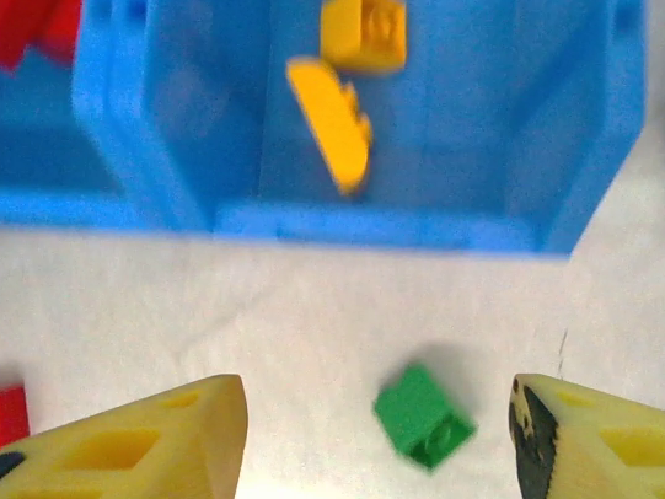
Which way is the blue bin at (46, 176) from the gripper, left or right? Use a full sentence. In the photo, the blue bin at (46, 176) is found to the left of the gripper.
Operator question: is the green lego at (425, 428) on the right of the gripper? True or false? True.
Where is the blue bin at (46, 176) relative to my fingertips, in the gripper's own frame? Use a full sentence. In gripper coordinates, the offset from the fingertips to the blue bin at (46, 176) is 0.176 metres left, 0.021 metres down and 0.172 metres forward.
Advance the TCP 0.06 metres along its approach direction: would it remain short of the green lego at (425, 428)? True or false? True.
